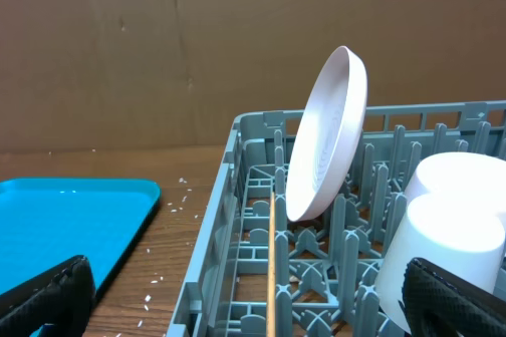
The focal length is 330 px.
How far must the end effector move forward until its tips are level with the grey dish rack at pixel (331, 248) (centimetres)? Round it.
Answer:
Roughly 17 cm.
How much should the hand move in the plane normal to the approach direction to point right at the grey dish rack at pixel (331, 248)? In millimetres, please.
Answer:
The gripper should go 79 mm to the right and 138 mm down.
